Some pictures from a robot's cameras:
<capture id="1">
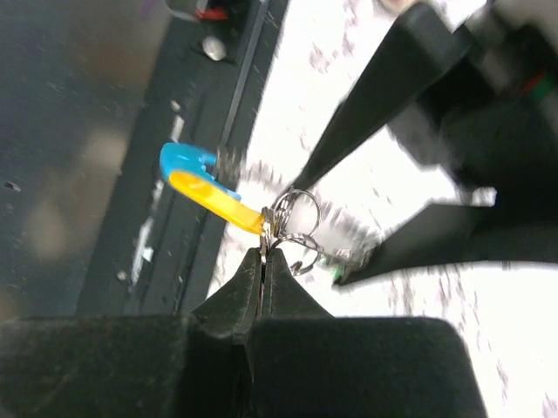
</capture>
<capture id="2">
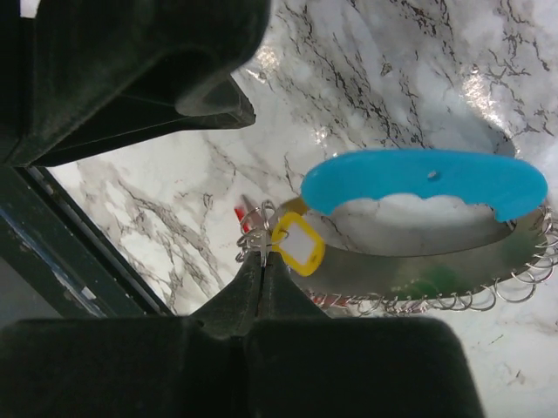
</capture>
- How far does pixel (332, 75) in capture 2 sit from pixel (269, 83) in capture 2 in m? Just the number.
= 0.038
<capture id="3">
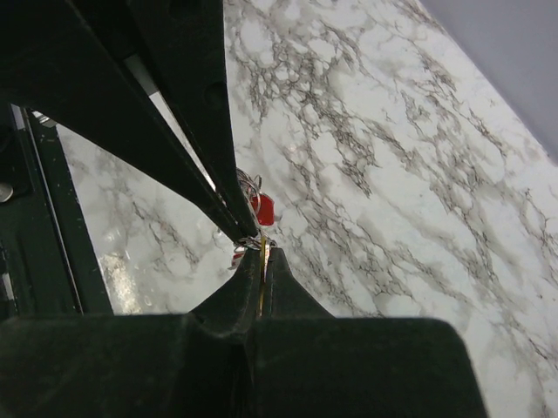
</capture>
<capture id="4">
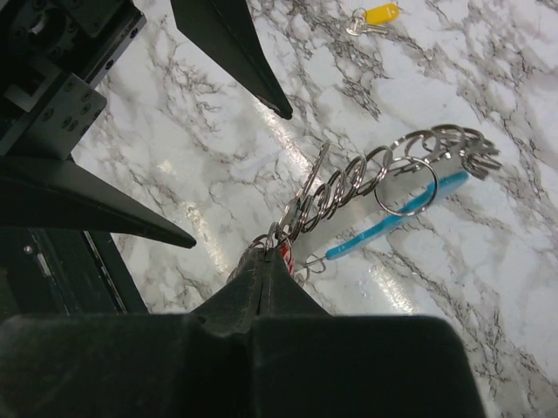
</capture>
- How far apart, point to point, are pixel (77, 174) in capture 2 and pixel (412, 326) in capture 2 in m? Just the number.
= 0.317
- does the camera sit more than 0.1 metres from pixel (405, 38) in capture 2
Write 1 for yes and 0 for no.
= 1
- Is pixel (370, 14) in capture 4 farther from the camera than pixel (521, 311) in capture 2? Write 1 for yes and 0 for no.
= 1
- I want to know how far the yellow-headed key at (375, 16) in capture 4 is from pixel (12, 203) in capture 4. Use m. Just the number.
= 0.468
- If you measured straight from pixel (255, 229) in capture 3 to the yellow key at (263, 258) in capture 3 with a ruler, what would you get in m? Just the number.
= 0.032
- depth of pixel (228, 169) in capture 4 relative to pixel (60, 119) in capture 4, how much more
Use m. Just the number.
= 0.302
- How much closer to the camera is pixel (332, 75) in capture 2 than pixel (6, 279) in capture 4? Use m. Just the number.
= 0.283
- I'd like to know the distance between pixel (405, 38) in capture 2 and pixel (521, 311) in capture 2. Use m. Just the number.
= 0.190
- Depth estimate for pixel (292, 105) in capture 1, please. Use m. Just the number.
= 0.486
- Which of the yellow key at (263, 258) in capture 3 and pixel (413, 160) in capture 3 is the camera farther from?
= pixel (413, 160) in capture 3
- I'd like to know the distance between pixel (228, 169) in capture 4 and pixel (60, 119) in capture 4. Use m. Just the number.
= 0.304
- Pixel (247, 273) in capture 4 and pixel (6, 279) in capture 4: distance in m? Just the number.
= 0.526
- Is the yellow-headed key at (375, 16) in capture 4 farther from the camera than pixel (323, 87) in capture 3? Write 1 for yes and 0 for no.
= 0
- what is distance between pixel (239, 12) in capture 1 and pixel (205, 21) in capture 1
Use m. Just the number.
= 0.051
